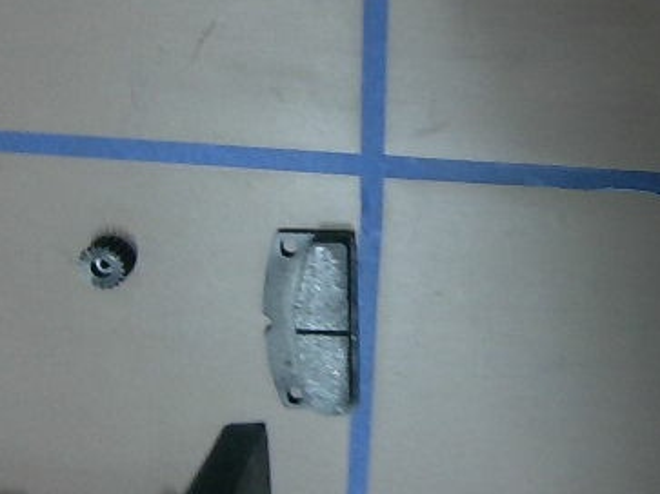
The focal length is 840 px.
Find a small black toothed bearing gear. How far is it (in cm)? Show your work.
Pixel: (110, 258)
Opposite edges: (91, 242), (126, 277)
Apparent size = √((126 - 91)² + (277 - 242)²) = 49 px
Physical size ≈ 2.1 cm
Depth = focal length · physical size / apparent size = 840 · 2.1 / 49 = 36.0 cm
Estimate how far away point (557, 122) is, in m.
0.346
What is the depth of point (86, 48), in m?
0.345
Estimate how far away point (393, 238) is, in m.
0.365
